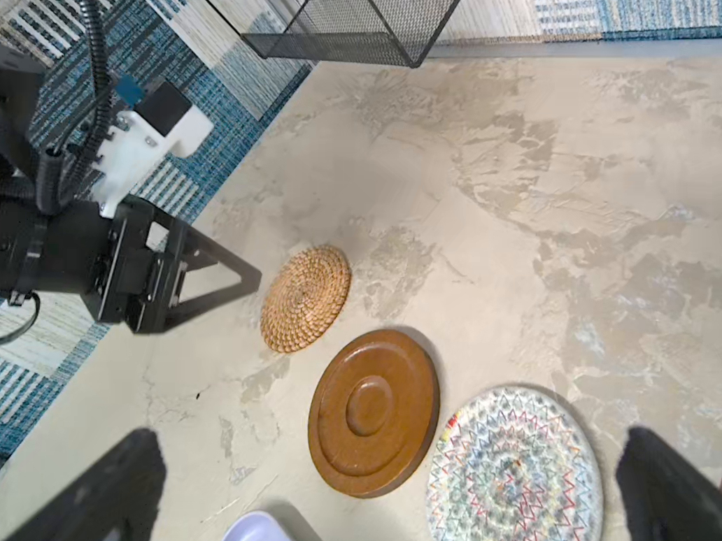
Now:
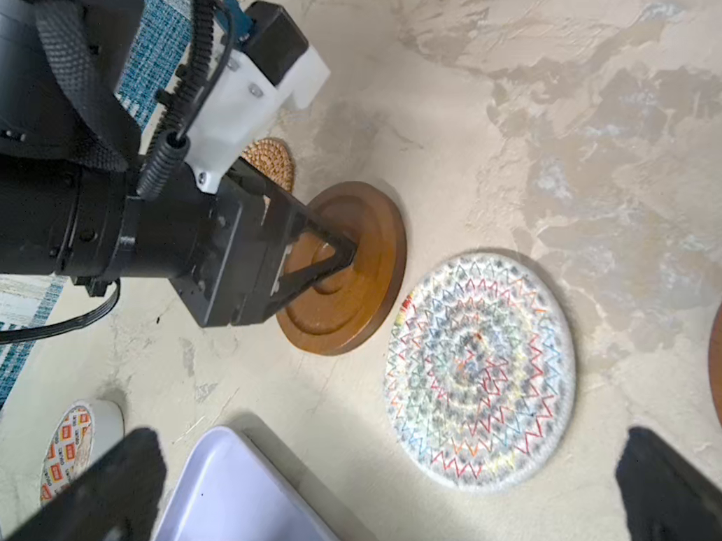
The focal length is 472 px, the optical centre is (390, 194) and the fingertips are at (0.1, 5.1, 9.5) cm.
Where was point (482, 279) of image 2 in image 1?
[523, 411]
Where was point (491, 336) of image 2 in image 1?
[529, 465]
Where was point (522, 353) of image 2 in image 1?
[556, 484]
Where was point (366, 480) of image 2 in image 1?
out of view
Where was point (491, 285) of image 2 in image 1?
[531, 418]
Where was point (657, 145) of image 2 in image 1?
[677, 323]
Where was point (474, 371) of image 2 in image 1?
[512, 494]
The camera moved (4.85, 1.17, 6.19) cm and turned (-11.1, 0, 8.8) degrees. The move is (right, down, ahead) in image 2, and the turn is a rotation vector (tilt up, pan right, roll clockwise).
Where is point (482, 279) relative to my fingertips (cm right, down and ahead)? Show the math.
In image 1: (523, 411)
Lens distortion: small
Corrected for the turn = (523, 411) rotated by (11.1, 0, -8.8) degrees = (538, 288)
Disparity in x = 538 - 482 = 56 px
Pixels from centre = 538 - 390 = 148 px
Depth = (focal length * move right - pixels from centre * move ahead) / disparity = (472 * 4.85 - 148 * 6.19) / 56 = (2289.2 - 916.12) / 56 = 1373.08 / 56 = 24.5 cm
Right of the camera ~ 4.8 cm
Down from the camera ~ 4.1 cm
Offset = (right, down, depth) - fingertips = (4.8, 4.1, 24.5) - (0.1, 5.1, 9.5) = (4.7, -1.0, 15.0) cm
If I closed now, would that point be between the fingertips? no
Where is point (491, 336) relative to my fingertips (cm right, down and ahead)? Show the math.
In image 1: (529, 465)
Lens distortion: small
Corrected for the turn = (529, 465) rotated by (11.1, 0, -8.8) degrees = (548, 333)
Disparity in x = 548 - 491 = 57 px
Pixels from centre = 548 - 390 = 158 px
Depth = (focal length * move right - pixels from centre * move ahead) / disparity = (472 * 4.85 - 158 * 6.19) / 57 = (2289.2 - 978.02) / 57 = 1311.18 / 57 = 23.0 cm
Right of the camera ~ 4.9 cm
Down from the camera ~ 6.5 cm
Offset = (right, down, depth) - fingertips = (4.9, 6.5, 23.0) - (0.1, 5.1, 9.5) = (4.8, 1.4, 13.5) cm
If I closed now, would that point be between the fingertips? no
